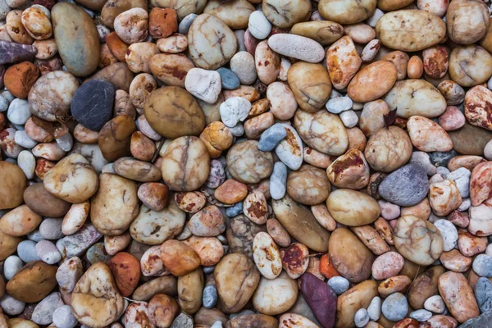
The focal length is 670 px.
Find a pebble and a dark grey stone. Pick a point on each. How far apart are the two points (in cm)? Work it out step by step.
Pebble: pixel (297, 47), depth: about 53.9 cm
Dark grey stone: pixel (93, 104), depth: about 54.3 cm
Offset across the image: about 17.0 cm
Depth offset = 54.3 - 53.9 = 0.4 cm
Distance = sqrt(offset across the image^2 + depth offset^2) = sqrt(17.0^2 + 0.4^2) = 17.0 cm
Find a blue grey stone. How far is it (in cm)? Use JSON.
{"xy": [405, 185], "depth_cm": 53.1}
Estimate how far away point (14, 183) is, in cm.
55.0
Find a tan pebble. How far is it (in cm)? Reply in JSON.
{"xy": [457, 296], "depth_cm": 52.1}
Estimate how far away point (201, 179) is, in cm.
53.9
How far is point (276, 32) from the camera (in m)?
0.55
